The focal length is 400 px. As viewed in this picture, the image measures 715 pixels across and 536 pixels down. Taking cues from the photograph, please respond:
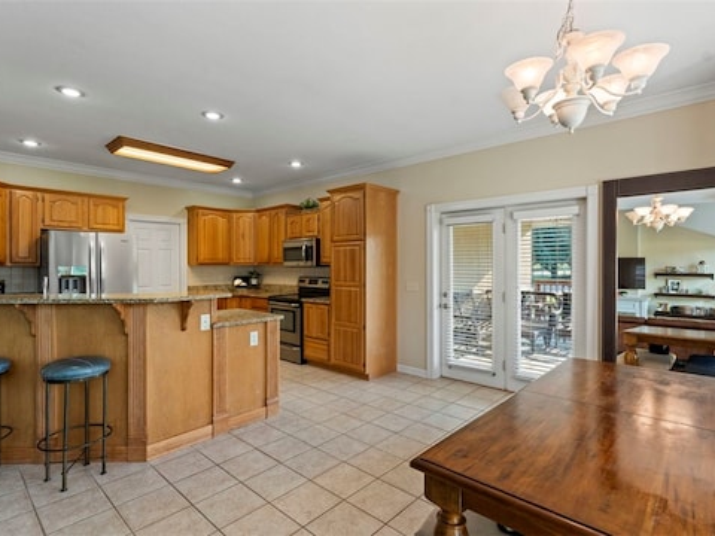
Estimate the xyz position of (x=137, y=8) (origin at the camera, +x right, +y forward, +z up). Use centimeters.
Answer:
(-114, 207, 135)

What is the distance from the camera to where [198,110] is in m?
3.44

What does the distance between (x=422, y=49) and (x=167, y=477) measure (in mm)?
3177

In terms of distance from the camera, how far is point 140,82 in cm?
290

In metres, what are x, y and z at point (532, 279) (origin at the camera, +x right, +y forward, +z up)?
(1.79, 4.02, -0.12)

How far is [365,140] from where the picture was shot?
14.0ft

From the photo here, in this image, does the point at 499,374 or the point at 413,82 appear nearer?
the point at 413,82

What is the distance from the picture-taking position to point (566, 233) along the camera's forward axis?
149 inches

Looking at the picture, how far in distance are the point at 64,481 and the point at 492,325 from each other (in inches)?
151

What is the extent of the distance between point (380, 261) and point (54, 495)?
3561 millimetres

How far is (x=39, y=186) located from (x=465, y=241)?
5250 millimetres

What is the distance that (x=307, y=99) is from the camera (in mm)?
3200

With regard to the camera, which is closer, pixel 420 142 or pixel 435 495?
pixel 435 495

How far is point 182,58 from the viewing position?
102 inches

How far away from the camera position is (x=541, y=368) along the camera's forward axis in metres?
3.99

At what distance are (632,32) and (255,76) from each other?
2.37 m

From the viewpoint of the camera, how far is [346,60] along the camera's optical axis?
259 cm

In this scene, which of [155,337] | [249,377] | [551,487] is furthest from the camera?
[249,377]

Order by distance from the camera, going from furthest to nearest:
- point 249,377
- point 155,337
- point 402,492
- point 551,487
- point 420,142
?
point 420,142 → point 249,377 → point 155,337 → point 402,492 → point 551,487

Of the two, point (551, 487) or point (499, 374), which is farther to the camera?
point (499, 374)

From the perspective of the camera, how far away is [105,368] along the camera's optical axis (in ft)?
8.61

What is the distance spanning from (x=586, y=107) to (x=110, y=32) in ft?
8.40

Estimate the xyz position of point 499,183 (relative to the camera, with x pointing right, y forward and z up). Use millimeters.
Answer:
(1481, 4094, 872)
